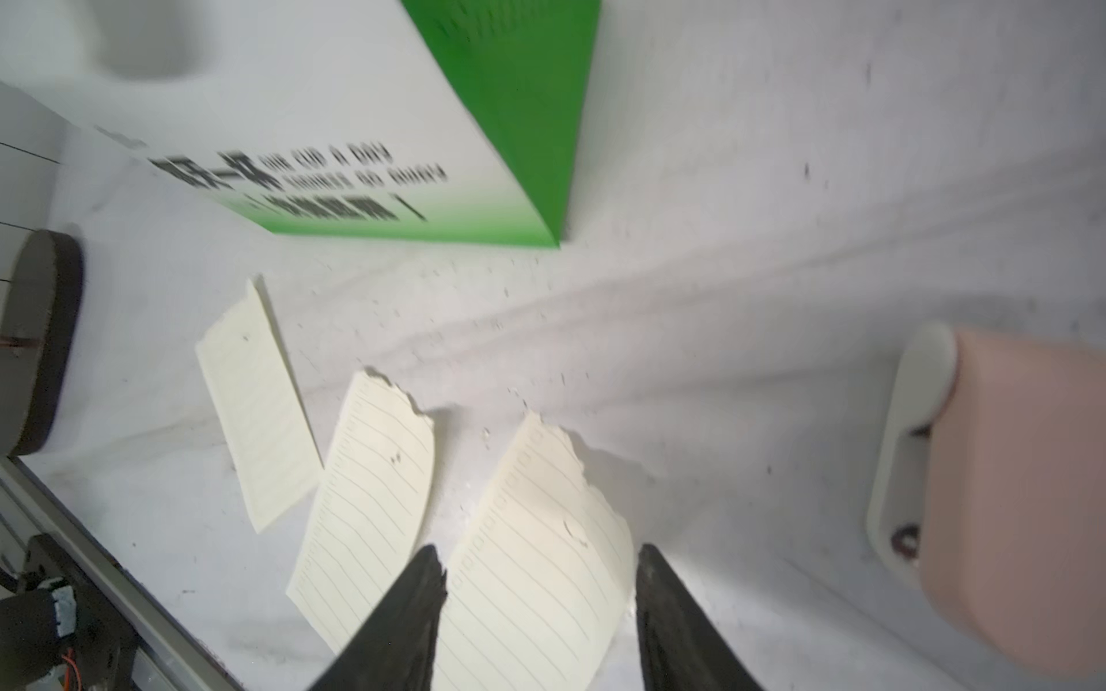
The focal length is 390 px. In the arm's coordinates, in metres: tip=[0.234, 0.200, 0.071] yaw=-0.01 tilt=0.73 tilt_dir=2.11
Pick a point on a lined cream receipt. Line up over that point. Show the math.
Lined cream receipt: at (370, 500)
Going straight down, the gripper lands at: (603, 510)
Gap right in the image ≈ -0.124 m
Gap up in the image ≈ -0.009 m (as if seen from straight overhead; perspective puts the point's pixel above the landing spot)
Image right, in the arm's axes = (cos(yaw), sin(yaw)) = (cos(-0.01), sin(-0.01)) = (1.000, -0.010)
Image up, in the arm's axes = (-sin(yaw), cos(yaw)) = (0.010, 1.000)
Move = gap right × image right + gap up × image up = -0.124 × (1.000, -0.010) + (-0.009) × (0.010, 1.000) = (-0.124, -0.008) m
New position = tip + move = (0.234, 0.200) + (-0.124, -0.008) = (0.110, 0.192) m
Length of the move = √((-0.124)² + (-0.008)²) = 0.124 m
Lined up before moving (within 0.02 m)? 0.124 ≥ 0.02, so no
